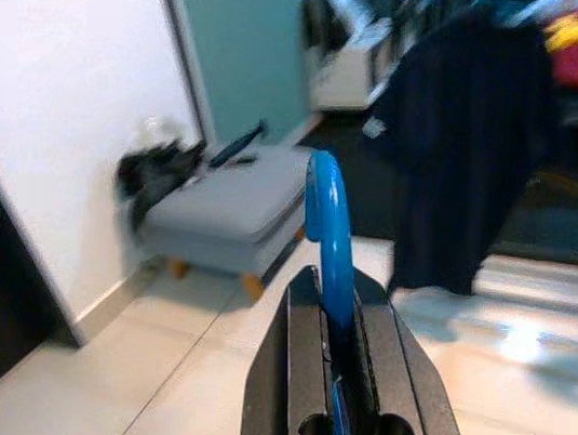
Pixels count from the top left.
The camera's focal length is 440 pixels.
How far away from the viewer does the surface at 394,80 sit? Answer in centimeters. 82.1 centimeters
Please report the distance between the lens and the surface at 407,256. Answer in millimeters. 1047 millimeters
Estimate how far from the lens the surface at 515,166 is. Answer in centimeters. 93.6 centimeters
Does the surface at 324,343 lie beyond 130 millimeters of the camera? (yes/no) no
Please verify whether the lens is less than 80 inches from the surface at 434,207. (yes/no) yes
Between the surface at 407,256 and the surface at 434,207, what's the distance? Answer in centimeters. 14.7 centimeters
